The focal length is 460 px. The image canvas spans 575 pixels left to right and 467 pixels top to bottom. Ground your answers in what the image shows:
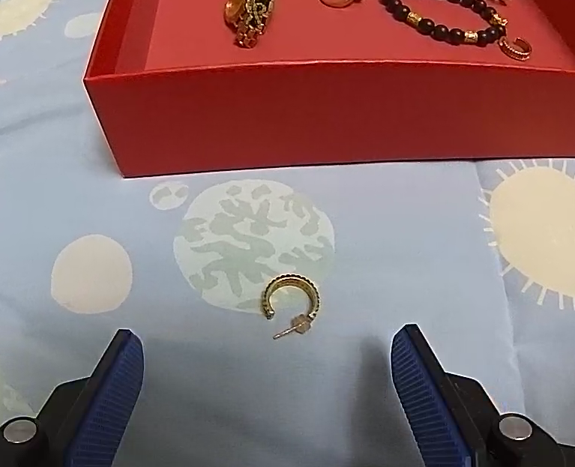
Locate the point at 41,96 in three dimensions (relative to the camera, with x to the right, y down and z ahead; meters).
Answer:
(-0.113, -0.063, 0.185)

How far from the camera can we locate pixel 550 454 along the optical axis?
0.07 meters

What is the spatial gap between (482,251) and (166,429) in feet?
0.39

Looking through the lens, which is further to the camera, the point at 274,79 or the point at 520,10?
the point at 520,10

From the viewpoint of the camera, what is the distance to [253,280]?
0.480 feet

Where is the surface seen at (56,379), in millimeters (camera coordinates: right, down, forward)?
(-71, 46, 126)

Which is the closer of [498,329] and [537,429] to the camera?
[537,429]

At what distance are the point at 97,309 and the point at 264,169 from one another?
7.7cm

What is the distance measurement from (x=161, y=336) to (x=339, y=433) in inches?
2.37

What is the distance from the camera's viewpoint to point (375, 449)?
121 millimetres

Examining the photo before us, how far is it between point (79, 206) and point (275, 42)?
120mm

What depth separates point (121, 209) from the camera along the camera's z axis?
0.16 m

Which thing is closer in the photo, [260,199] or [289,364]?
[289,364]

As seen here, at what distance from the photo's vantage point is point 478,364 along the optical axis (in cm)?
13.5

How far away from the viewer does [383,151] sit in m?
0.17

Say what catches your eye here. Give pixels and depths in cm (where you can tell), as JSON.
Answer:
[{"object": "dark bead bracelet", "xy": [446, 14]}, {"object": "red box", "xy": [387, 121], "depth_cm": 15.2}, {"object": "gold hoop earring", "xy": [293, 300]}]

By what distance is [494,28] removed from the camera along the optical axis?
0.712 feet

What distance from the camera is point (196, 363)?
132mm
